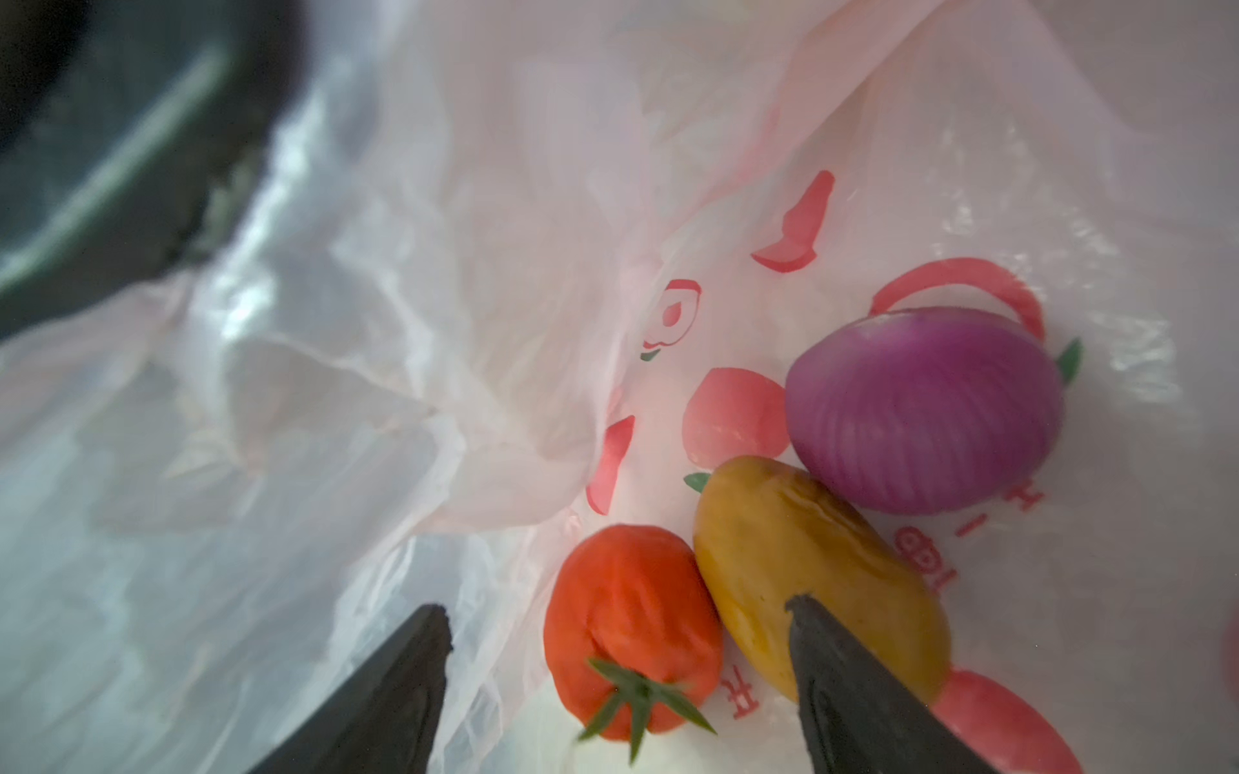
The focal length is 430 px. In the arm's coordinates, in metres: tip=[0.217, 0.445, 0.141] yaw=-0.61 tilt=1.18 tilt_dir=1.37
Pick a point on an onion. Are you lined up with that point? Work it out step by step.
Onion: at (926, 393)
Where the gripper would land if it went straight down: (764, 630)
Offset right in the picture: about 0.065 m
Offset up in the picture: about 0.052 m
Picture right, in the arm's axes = (cos(yaw), sin(yaw)) = (cos(-0.61), sin(-0.61)) = (0.820, -0.573)
Picture up, in the arm's axes = (-sin(yaw), cos(yaw)) = (0.573, 0.820)
Move = offset right * picture right + offset up * picture up = 0.065 * (0.820, -0.573) + 0.052 * (0.573, 0.820) = (0.083, 0.005) m
Goal = tip + move = (0.217, 0.445) + (0.083, 0.005) = (0.300, 0.450) m
Length of the move = sqrt(0.083^2 + 0.005^2) = 0.083 m
Lined up (within 0.02 m)? 0.083 >= 0.02, so no
